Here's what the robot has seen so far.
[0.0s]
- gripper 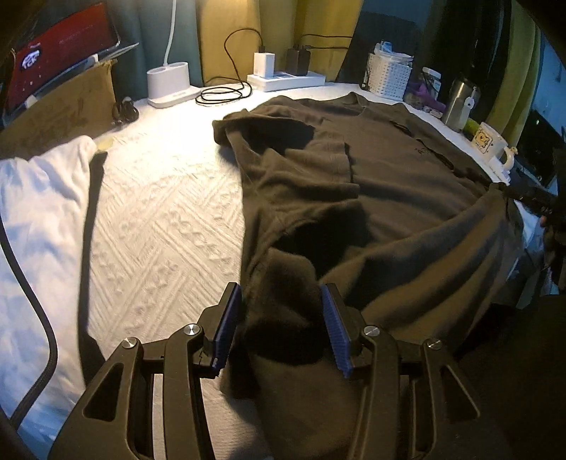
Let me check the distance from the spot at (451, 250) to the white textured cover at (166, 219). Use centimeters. roughly 27.6 cm
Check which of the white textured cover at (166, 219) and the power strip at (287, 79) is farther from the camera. The power strip, I'd say.
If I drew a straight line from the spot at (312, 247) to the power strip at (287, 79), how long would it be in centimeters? My estimate is 41.2 cm.
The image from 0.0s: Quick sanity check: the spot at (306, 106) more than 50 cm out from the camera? nope
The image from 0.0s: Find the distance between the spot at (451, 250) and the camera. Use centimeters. I'd estimate 17.3 cm.
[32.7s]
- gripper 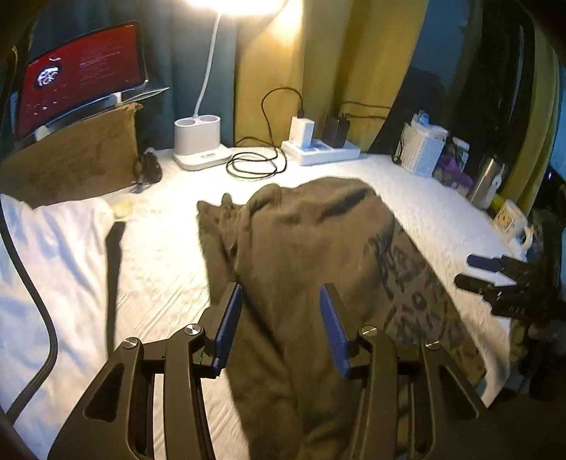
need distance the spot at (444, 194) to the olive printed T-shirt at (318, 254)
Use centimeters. My estimate is 46.1 cm.
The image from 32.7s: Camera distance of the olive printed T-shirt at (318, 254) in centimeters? It's 21.4 cm away.
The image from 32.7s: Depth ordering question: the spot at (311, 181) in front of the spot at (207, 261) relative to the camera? nope
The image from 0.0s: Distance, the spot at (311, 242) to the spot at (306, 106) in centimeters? About 27.6 cm, straight-line.
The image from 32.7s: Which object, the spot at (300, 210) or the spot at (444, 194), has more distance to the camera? Looks like the spot at (444, 194).
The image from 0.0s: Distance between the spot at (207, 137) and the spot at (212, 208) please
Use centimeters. Just about 13.2 cm.
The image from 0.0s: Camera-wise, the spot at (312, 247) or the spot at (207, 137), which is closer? Going with the spot at (312, 247).
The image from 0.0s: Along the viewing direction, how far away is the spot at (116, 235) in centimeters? Roughly 15.5 cm from the viewpoint.
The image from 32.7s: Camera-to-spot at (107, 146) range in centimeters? Estimated at 21.9 cm.
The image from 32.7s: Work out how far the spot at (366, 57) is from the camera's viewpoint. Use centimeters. 32.5 cm or so.
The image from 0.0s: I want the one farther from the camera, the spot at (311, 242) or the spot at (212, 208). The spot at (212, 208) is further away.
